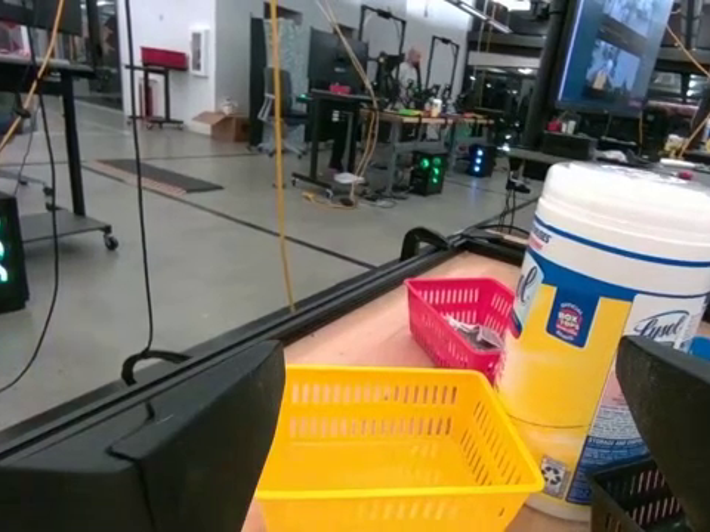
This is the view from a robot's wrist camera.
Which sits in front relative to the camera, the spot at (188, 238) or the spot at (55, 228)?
the spot at (55, 228)

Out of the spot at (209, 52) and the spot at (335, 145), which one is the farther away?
the spot at (209, 52)

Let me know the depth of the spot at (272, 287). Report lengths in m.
approximately 2.17 metres

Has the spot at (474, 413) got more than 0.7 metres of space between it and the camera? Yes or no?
no

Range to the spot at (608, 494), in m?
approximately 0.25 metres

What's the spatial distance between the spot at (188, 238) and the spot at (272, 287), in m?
approximately 0.71 metres

